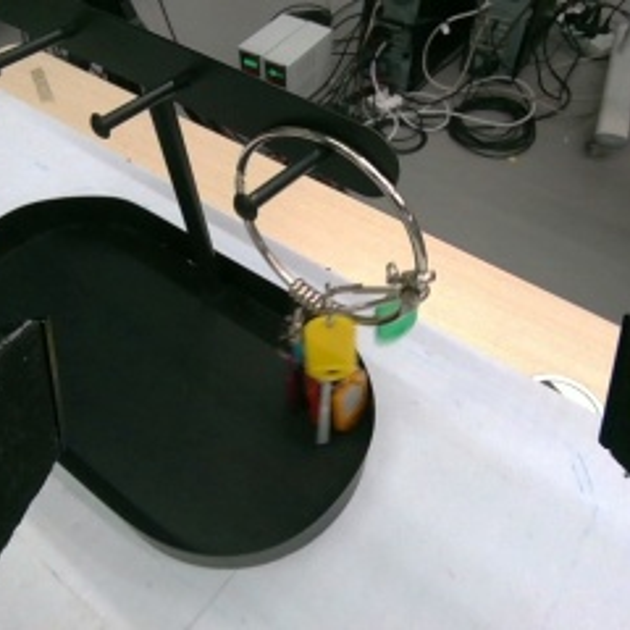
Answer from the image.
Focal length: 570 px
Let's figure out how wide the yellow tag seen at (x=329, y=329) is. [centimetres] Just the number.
2.2
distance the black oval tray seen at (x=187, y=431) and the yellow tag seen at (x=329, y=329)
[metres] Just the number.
0.125
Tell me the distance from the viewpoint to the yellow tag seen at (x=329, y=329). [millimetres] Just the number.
243
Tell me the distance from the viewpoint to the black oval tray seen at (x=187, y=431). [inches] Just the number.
12.8
